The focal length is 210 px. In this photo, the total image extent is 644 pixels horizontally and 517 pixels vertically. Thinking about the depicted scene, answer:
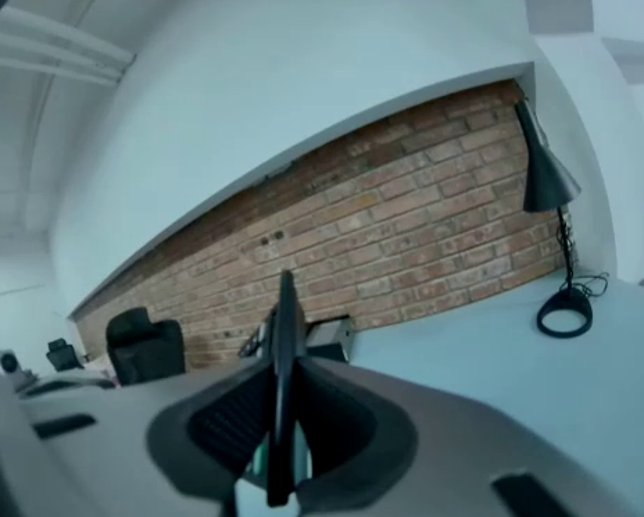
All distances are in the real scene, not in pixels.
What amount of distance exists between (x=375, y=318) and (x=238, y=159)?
729 mm

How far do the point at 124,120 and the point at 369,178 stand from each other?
1.440m

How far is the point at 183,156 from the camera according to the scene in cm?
68.0

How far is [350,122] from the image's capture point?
552 millimetres

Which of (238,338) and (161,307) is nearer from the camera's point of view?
(238,338)

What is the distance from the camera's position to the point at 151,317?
1.095 meters

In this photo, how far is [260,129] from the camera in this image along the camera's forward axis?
23.17 inches

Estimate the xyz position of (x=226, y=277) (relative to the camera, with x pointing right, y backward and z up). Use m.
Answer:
(-0.424, -0.868, -0.086)

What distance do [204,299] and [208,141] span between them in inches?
28.76

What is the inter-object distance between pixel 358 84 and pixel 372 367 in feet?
2.570

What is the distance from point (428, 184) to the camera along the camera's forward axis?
61.9 cm

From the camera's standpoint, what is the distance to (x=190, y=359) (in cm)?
103.7

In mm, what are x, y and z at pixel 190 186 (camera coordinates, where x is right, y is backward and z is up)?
(-508, -691, 284)

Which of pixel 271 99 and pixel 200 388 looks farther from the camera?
pixel 271 99

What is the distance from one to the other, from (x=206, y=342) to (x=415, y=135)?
51.66 inches

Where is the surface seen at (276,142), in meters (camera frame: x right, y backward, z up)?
(-0.132, -0.583, 0.361)

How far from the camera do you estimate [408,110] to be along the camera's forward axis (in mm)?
587

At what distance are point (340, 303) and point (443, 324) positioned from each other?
34.5cm

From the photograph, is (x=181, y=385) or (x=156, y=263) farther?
(x=156, y=263)

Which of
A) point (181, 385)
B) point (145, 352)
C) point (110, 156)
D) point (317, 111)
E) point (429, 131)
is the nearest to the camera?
point (181, 385)

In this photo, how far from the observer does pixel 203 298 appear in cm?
92.8

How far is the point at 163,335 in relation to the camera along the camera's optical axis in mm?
803

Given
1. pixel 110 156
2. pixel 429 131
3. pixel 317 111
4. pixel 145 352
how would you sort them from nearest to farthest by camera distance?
1. pixel 317 111
2. pixel 429 131
3. pixel 145 352
4. pixel 110 156
